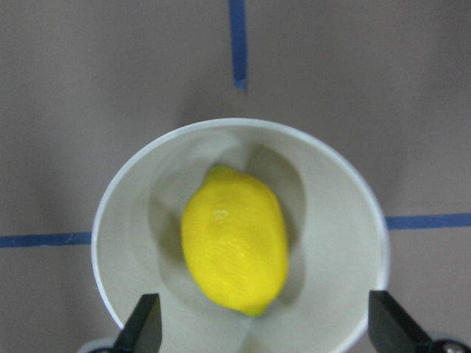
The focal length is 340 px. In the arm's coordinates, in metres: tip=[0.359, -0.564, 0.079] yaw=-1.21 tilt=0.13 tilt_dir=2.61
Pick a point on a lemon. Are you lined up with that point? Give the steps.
Lemon: pixel (235, 238)
Where the gripper would land: (263, 273)
Gap right in the picture: about -0.015 m
Gap up in the picture: about 0.021 m
Picture right, in the arm's axes = (cos(yaw), sin(yaw)) = (cos(-1.21), sin(-1.21)) = (0.353, -0.936)
Picture up, in the arm's axes = (-sin(yaw), cos(yaw)) = (0.936, 0.353)
Move = gap right * picture right + gap up * picture up = -0.015 * (0.353, -0.936) + 0.021 * (0.936, 0.353) = (0.014, 0.021) m
Goal = tip + move = (0.359, -0.564) + (0.014, 0.021) = (0.373, -0.543) m
Length of the move = sqrt(0.014^2 + 0.021^2) = 0.025 m
Lined up (within 0.02 m)? 0.025 >= 0.02, so no
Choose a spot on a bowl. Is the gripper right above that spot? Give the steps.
Bowl: pixel (335, 221)
Where the gripper would land: (263, 273)
Gap right in the picture: about 0.043 m
Gap up in the picture: about 0.019 m
Picture right, in the arm's axes = (cos(yaw), sin(yaw)) = (cos(-1.21), sin(-1.21)) = (0.353, -0.936)
Picture up, in the arm's axes = (-sin(yaw), cos(yaw)) = (0.936, 0.353)
Move = gap right * picture right + gap up * picture up = 0.043 * (0.353, -0.936) + 0.019 * (0.936, 0.353) = (0.033, -0.034) m
Goal = tip + move = (0.359, -0.564) + (0.033, -0.034) = (0.392, -0.598) m
Length of the move = sqrt(0.033^2 + (-0.034)^2) = 0.047 m
Lined up (within 0.02 m)? 0.047 >= 0.02, so no
